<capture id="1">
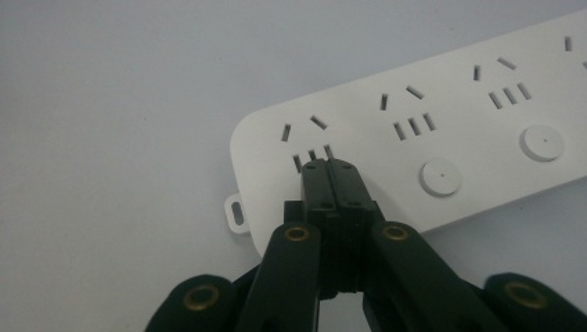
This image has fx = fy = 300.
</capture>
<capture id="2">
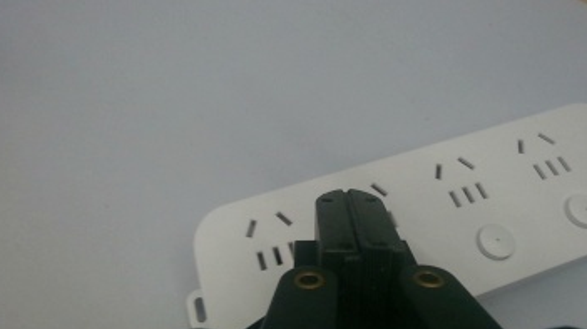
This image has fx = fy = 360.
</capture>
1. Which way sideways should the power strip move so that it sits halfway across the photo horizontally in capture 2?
left
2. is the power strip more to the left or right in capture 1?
right
